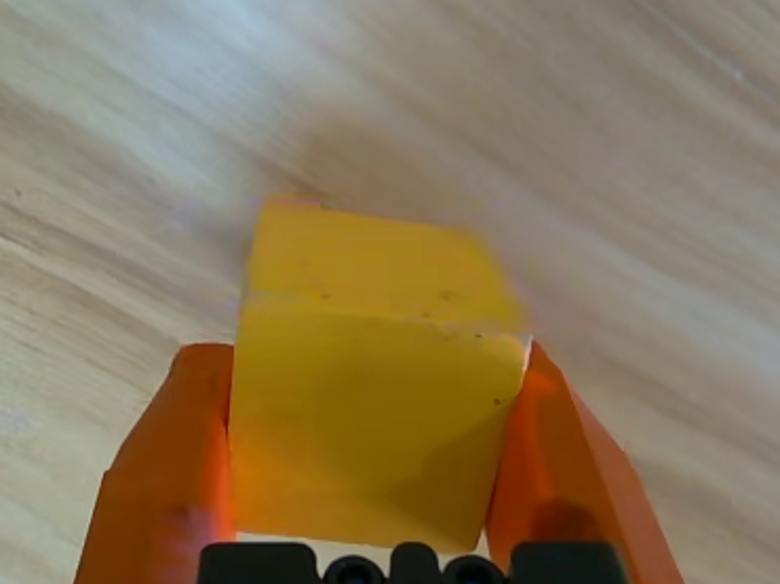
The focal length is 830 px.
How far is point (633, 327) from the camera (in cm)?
17.3
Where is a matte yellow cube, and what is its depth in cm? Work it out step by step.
Position in the image: (384, 342)
Edge pixels: (238, 360), (508, 405)
Span in pixels = √((508 - 238)² + (405 - 360)²) = 274 px
True span ≈ 4.1 cm
Distance = focal length × true span / span in pixels = 830 × 4.1 / 274 = 12.4 cm
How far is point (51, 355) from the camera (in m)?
0.18
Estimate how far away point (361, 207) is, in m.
0.17
